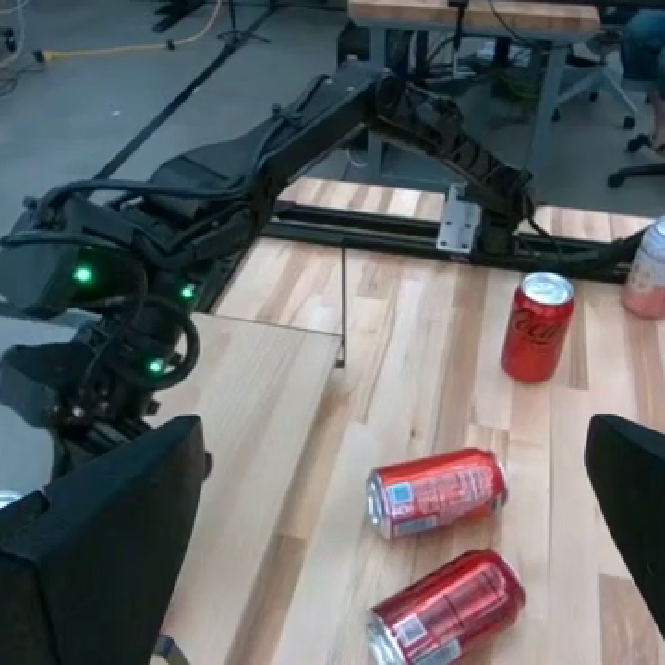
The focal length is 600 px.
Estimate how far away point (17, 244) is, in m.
0.357
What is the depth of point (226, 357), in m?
0.685
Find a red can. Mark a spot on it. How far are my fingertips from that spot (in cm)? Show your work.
Where the fingertips would meet: pixel (397, 442), depth ≈ 11.0 cm
Red can: pixel (544, 298), depth ≈ 64.0 cm
Forward = object depth - fingertip depth = 64.0 - 11.0 = 53.0 cm
Right of the fingertips ≈ 20.7 cm
Down from the fingertips ≈ -6.1 cm
Distance = √(forward² + right² + down²) = √(53.0² + 20.7² + (-6.1)²) = 57.2 cm
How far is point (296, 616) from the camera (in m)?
0.510
